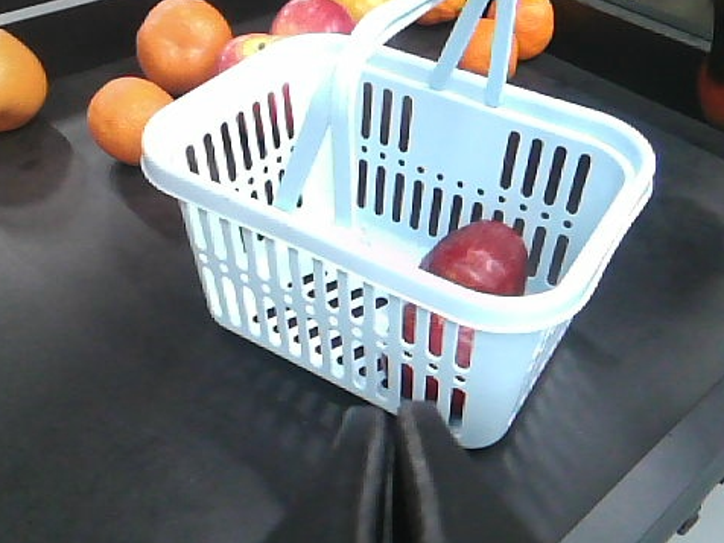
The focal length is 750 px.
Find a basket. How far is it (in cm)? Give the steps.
Pixel: (562, 131)
Edge pixels: (244, 336), (571, 104)
Apparent size = sqrt((571 - 244)**2 + (336 - 104)**2) = 401 px
Physical size ~ 26.0 cm
Distance = focal length * physical size / apparent size = 750 * 26.0 / 401 = 48.6 cm
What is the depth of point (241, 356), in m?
0.514
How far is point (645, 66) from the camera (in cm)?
78.4
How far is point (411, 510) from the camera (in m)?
0.092
